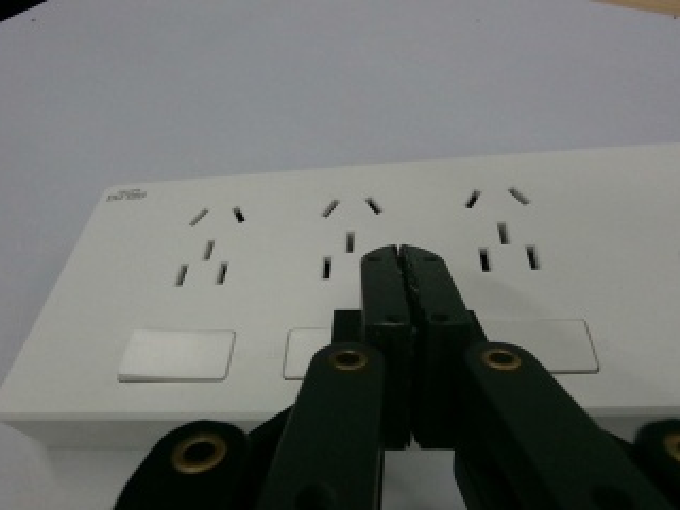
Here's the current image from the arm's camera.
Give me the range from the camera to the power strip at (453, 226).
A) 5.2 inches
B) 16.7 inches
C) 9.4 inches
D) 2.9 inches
A
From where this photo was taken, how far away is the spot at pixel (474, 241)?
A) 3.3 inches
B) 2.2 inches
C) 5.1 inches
C
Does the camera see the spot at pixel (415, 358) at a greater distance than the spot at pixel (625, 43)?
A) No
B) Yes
A
